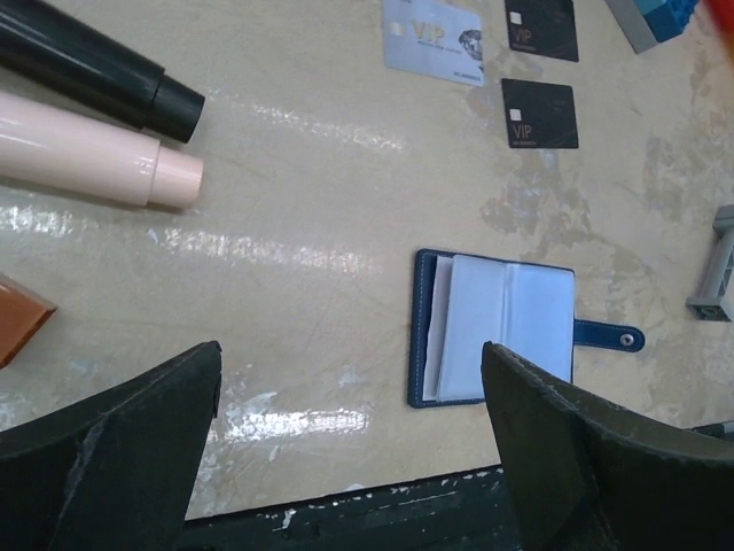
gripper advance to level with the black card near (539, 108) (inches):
10.2
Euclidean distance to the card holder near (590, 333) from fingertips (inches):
11.2
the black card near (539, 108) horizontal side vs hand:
right
